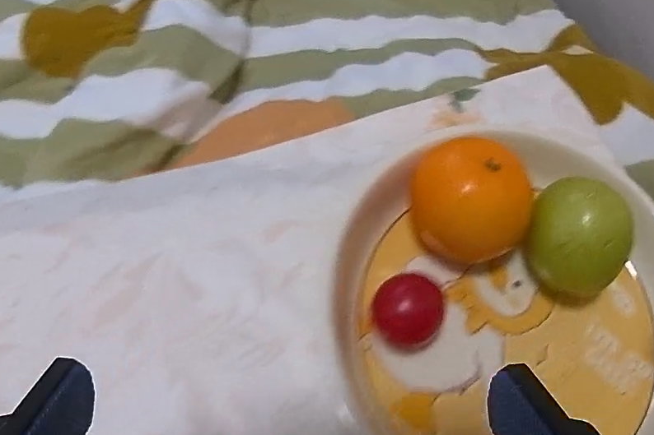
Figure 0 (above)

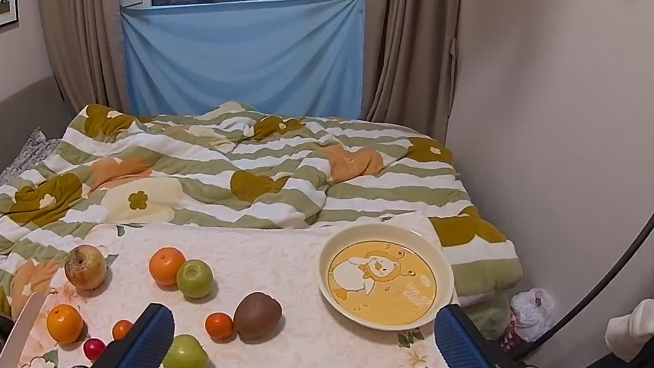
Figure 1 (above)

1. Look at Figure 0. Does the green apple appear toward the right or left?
right
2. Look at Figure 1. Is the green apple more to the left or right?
left
